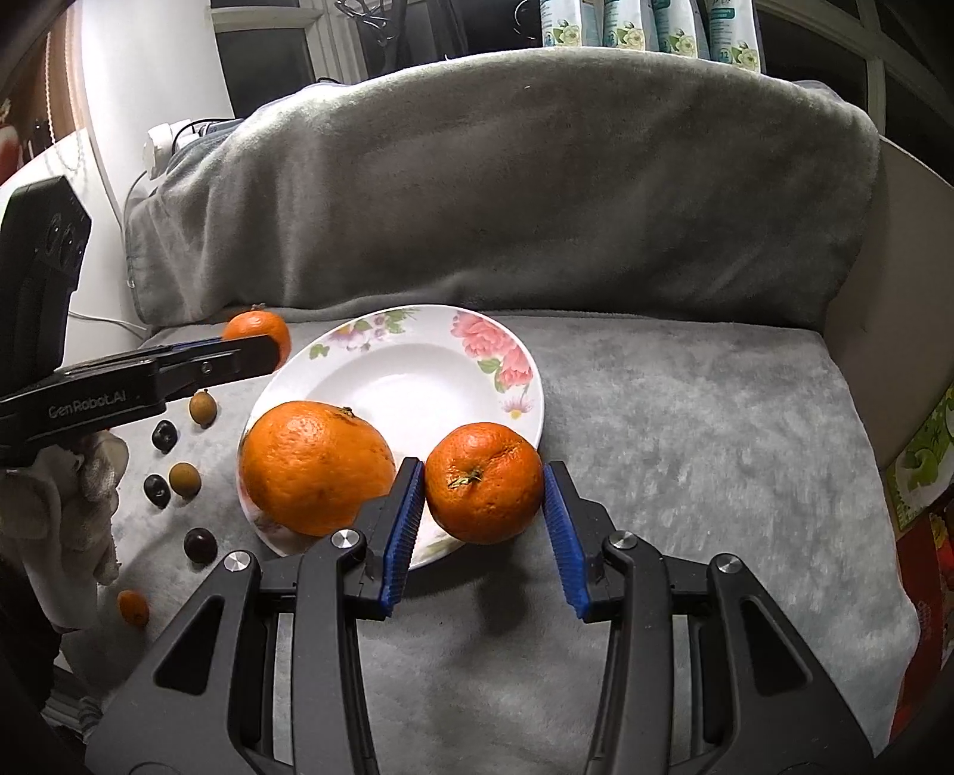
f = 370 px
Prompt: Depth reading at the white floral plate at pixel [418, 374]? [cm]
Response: 23.3 cm

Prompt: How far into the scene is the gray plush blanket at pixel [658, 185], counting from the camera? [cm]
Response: 18.9 cm

